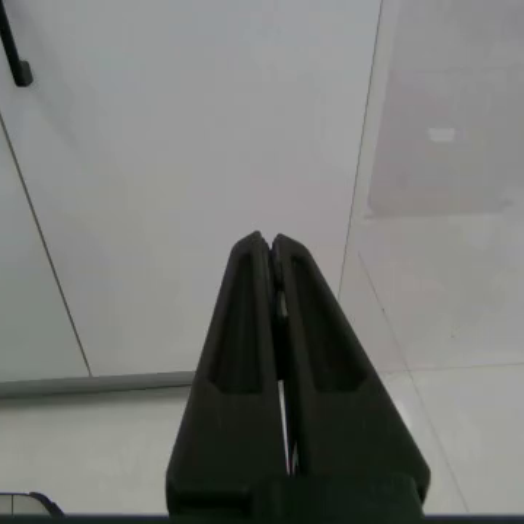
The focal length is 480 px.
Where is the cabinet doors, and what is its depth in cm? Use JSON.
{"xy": [194, 160], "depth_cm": 54.2}
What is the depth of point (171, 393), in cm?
85.1
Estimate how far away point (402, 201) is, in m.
1.266
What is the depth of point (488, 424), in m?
0.769
